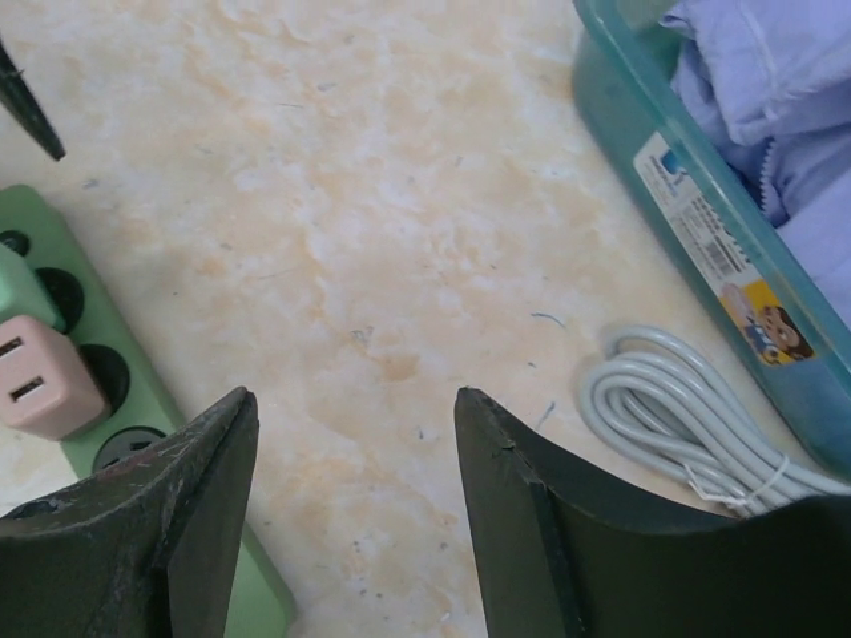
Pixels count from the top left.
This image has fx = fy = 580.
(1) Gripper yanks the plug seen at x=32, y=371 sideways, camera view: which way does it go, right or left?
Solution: right
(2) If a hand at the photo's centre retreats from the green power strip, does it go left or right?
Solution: right
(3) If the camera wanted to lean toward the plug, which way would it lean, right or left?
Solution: left
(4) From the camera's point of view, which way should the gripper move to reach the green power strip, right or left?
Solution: left
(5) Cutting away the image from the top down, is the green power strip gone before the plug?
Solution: yes
